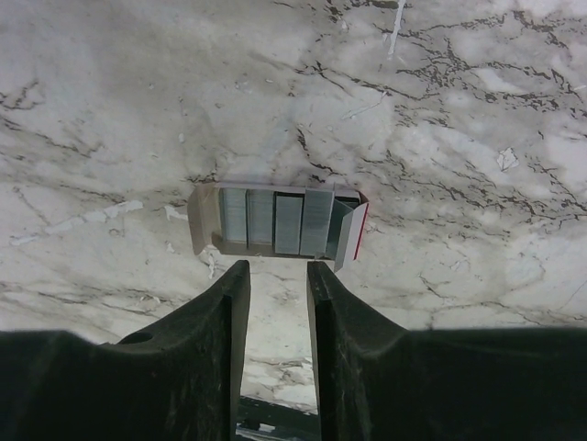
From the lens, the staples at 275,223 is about one hundred seventy-three millimetres away.
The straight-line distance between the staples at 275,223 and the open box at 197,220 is thirty-eight millimetres.
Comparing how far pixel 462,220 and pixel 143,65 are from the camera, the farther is pixel 462,220.
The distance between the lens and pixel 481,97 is one hundred forty millimetres.
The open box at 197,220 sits one hundred seventy-six millimetres from the camera.
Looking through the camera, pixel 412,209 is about one hundred seventy-seven millimetres away.
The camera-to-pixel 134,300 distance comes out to two hundred thirty-four millimetres.
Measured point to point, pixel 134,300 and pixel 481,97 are two hundred twenty-four millimetres apart.
